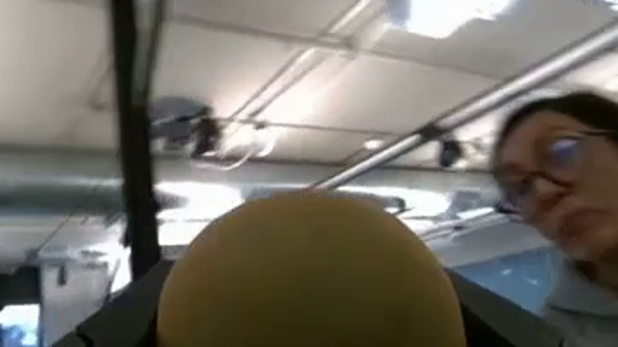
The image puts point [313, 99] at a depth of 12.7 feet.
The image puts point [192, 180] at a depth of 14.7 feet.
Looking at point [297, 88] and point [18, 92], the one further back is point [297, 88].
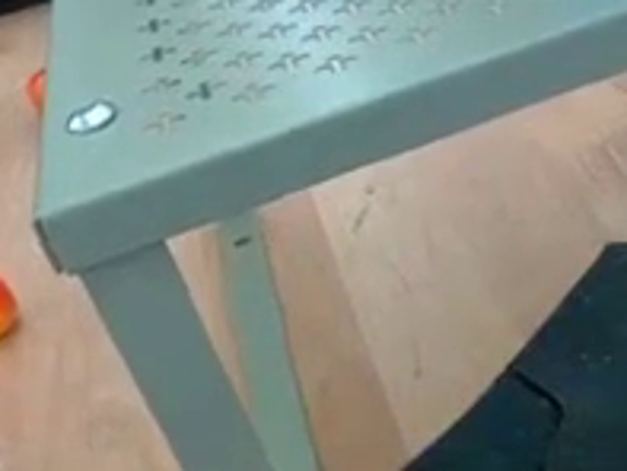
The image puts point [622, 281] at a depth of 0.3 feet.
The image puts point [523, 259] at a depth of 1.2 feet.
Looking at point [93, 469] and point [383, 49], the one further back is point [93, 469].
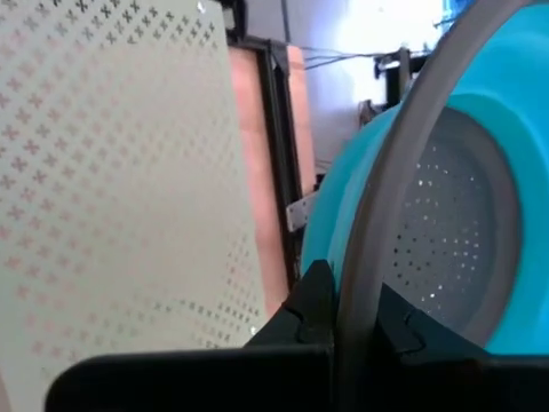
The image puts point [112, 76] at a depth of 0.8 feet.
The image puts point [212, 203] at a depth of 1.1 feet.
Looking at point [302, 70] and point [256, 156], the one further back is point [302, 70].
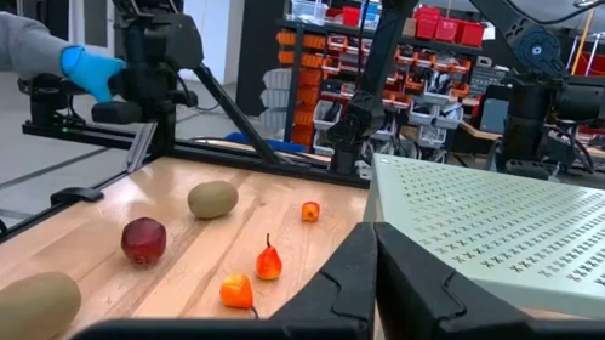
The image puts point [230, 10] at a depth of 15.8 feet.
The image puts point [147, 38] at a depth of 1.8 feet.
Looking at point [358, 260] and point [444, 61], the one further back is point [444, 61].
